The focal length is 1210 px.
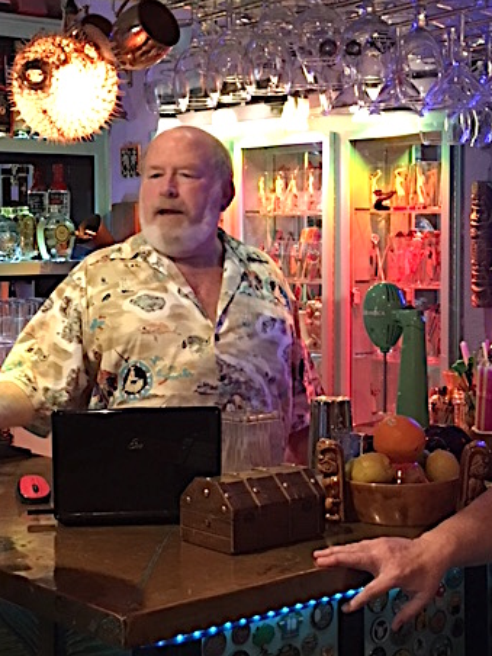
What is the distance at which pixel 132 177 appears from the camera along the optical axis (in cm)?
730

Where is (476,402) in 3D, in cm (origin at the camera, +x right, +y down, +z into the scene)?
(58, 19, 306)

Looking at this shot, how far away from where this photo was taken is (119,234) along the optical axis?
21.7ft

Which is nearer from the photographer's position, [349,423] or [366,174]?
[349,423]

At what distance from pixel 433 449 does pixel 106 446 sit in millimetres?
805

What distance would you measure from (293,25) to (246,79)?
0.22 m

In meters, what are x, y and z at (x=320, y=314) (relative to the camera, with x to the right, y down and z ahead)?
(0.44, -0.08, 7.28)

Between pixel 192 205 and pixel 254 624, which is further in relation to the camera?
pixel 192 205

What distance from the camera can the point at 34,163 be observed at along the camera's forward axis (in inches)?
226

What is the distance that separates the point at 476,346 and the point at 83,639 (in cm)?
460

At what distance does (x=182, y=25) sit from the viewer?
4.29 meters

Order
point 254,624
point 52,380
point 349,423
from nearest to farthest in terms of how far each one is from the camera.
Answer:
point 254,624
point 349,423
point 52,380

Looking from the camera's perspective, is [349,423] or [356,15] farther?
[356,15]

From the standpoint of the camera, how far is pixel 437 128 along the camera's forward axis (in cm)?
650

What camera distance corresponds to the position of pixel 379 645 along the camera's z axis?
8.39 ft

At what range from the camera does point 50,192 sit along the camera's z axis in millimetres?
5586

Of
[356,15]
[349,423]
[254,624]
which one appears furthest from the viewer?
[356,15]

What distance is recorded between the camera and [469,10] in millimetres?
3880

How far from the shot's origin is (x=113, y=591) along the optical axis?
2.14 meters

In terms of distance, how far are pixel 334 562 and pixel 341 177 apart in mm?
4954

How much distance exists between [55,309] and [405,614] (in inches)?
55.0

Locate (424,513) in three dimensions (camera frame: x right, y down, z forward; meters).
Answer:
(0.38, 0.39, 2.59)

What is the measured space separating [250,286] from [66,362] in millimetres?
572
